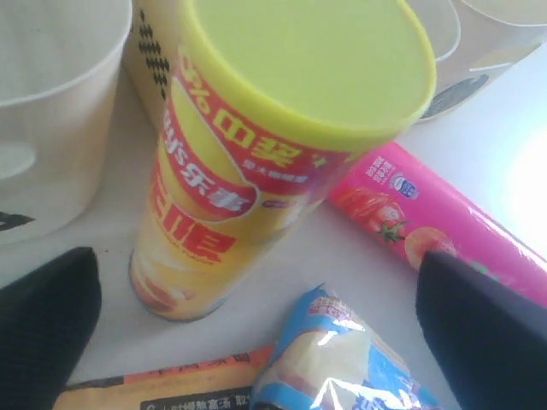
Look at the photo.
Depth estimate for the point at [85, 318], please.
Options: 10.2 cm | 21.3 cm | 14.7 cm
10.2 cm
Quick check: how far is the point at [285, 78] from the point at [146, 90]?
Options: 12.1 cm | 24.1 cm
24.1 cm
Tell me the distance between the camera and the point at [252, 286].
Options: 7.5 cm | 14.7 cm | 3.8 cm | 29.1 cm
29.1 cm
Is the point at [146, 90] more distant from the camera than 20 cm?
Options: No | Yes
Yes
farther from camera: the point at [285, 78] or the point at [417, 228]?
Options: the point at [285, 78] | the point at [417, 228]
the point at [417, 228]
